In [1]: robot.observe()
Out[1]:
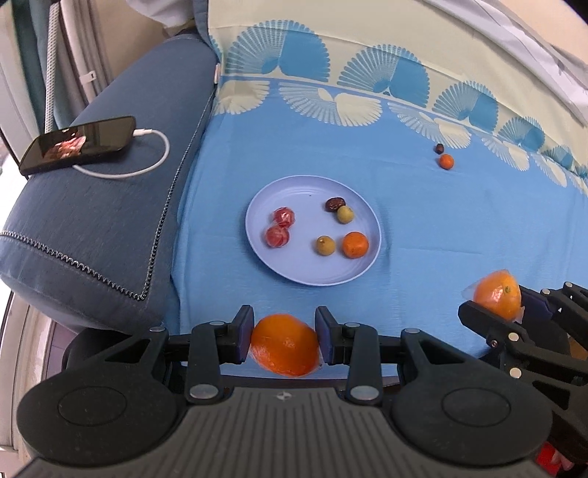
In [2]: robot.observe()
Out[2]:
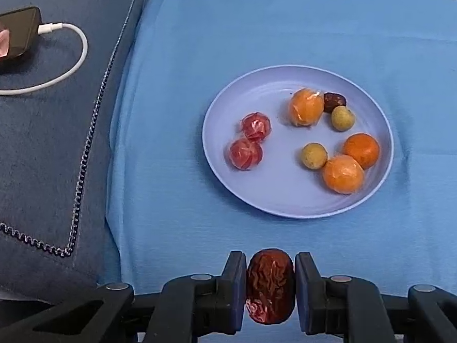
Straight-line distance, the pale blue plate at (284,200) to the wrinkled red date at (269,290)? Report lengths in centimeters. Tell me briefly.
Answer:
I'd say 24.0 cm.
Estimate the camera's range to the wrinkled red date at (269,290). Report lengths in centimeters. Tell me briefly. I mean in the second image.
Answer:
Estimated at 12.9 cm.
